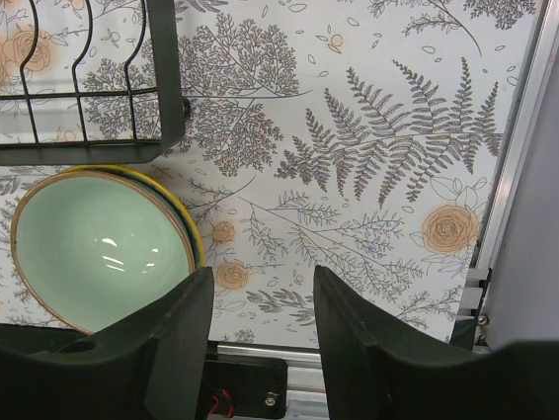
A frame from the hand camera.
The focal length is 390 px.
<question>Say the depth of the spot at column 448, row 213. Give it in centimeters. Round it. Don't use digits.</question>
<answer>Twenty-nine centimetres</answer>
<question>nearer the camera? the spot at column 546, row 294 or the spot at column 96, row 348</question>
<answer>The spot at column 96, row 348</answer>
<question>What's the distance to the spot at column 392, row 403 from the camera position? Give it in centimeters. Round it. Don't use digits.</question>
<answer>Six centimetres</answer>
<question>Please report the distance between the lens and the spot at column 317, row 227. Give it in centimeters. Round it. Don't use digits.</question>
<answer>Thirty centimetres</answer>
